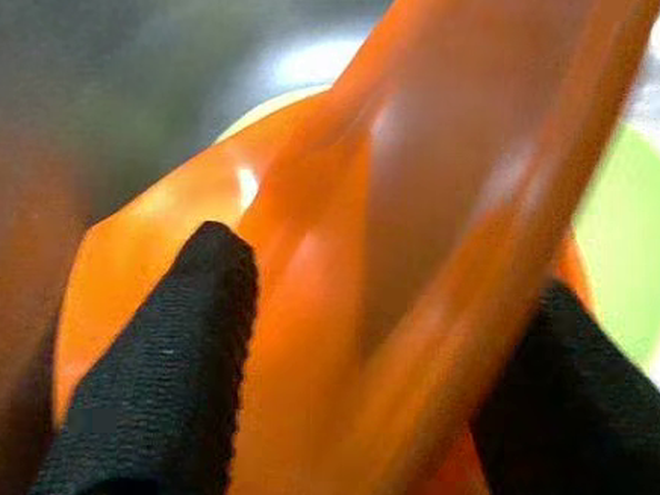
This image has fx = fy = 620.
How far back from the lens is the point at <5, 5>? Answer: Approx. 21.3 centimetres.
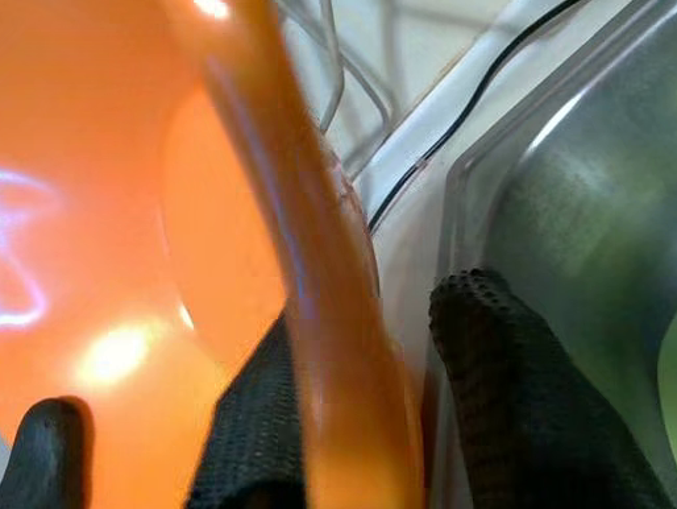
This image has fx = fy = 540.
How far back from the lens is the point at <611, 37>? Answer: Approx. 29.7 centimetres.
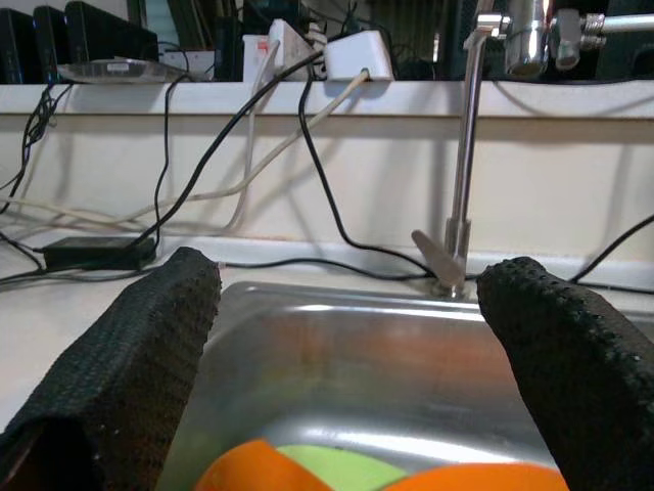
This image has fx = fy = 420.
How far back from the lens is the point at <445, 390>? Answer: Approx. 43.0 centimetres.
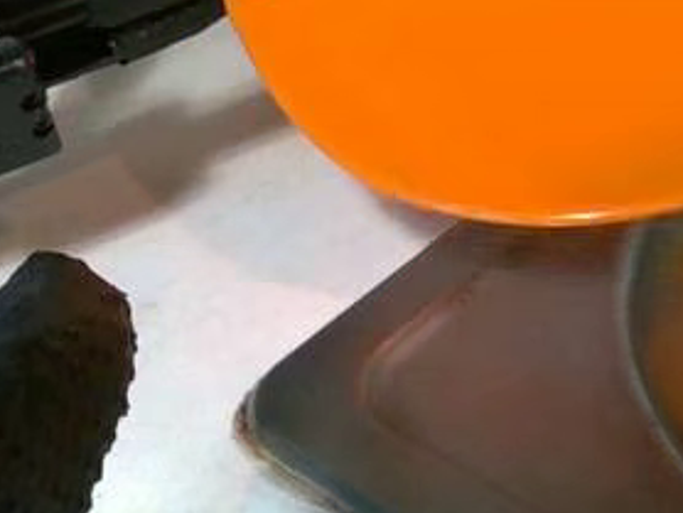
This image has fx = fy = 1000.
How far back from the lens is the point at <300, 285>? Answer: Approx. 26.0 centimetres.
